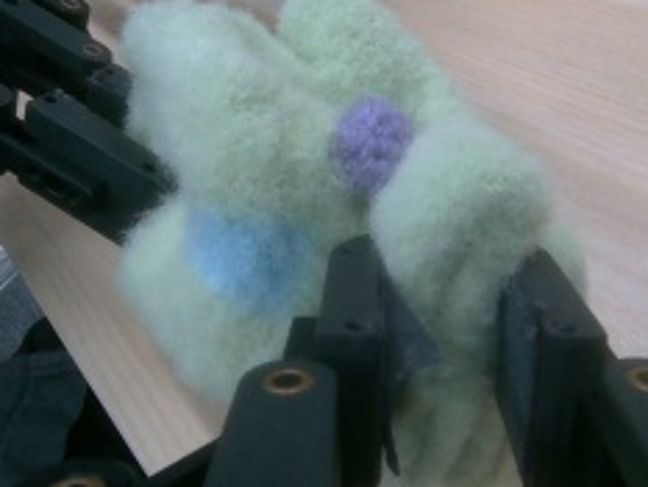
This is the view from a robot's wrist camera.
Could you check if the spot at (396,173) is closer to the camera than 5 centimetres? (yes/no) No
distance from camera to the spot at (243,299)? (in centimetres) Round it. Around 10 centimetres
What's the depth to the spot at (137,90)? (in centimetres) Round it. Around 13 centimetres
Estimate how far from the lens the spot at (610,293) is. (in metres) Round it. Around 0.13 metres
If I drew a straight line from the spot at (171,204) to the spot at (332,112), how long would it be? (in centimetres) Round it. Around 4 centimetres
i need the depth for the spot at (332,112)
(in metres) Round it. Around 0.10 metres
